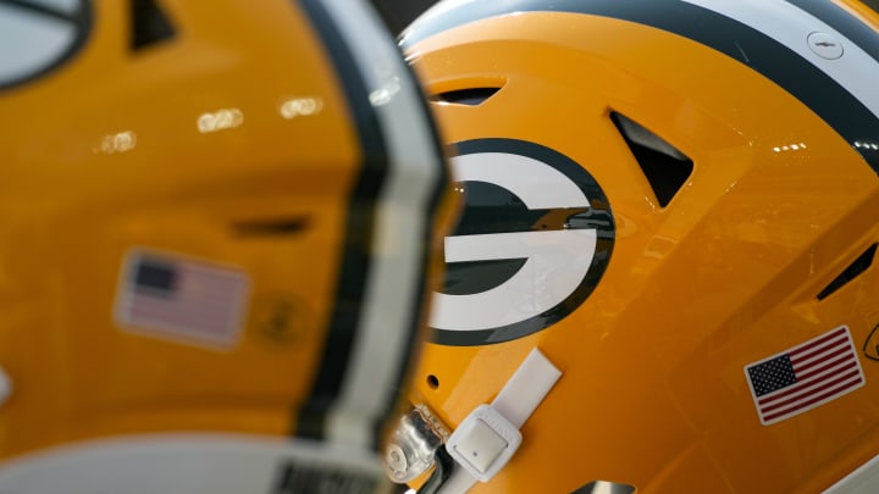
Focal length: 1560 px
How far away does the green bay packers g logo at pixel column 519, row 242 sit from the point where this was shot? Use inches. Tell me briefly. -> That's 36.0 inches.
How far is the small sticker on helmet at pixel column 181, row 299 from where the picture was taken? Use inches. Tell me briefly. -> That's 25.4 inches.
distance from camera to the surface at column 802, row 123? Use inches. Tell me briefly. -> 35.1 inches from the camera.
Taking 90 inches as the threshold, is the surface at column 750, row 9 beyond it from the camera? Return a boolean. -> False
